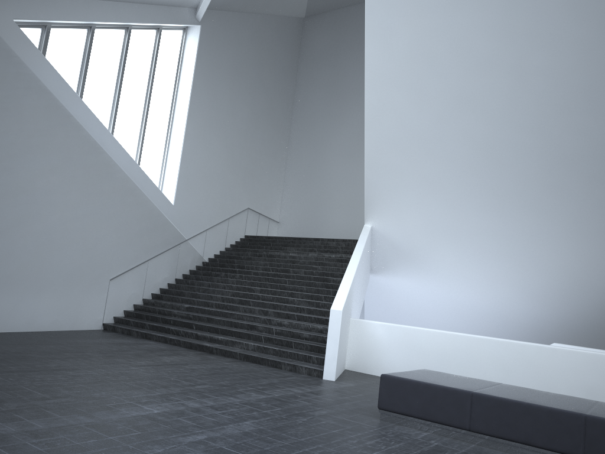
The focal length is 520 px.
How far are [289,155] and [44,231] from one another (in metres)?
14.4

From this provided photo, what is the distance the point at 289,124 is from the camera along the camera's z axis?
24481 millimetres

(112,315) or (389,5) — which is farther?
(112,315)

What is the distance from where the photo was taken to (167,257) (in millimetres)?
15832

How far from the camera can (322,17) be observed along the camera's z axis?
24.8m

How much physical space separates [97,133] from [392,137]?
7.13 m

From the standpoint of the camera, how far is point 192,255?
17.2 metres

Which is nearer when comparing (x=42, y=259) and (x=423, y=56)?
(x=423, y=56)

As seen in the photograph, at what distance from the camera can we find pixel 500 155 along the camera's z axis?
11.0 metres

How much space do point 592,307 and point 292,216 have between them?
45.4ft

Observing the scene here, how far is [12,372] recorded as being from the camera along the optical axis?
6.83m

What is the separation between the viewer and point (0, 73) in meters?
10.1

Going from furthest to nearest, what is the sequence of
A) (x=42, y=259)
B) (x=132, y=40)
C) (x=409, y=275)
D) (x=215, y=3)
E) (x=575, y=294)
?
1. (x=215, y=3)
2. (x=409, y=275)
3. (x=132, y=40)
4. (x=575, y=294)
5. (x=42, y=259)

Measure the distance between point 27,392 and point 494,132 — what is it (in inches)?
367

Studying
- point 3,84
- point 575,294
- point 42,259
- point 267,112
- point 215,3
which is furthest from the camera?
point 267,112

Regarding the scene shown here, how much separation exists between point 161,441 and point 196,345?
6837mm

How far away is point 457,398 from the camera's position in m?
6.07

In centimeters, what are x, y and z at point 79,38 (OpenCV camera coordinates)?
(-542, -459, 1274)

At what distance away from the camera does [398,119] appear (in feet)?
39.6

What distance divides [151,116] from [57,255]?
5595mm

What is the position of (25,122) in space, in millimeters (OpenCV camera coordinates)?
(-5664, -2134, 10721)

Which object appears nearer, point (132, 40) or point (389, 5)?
point (389, 5)

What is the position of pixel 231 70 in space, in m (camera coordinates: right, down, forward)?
(-2.54, -5.64, 18.85)
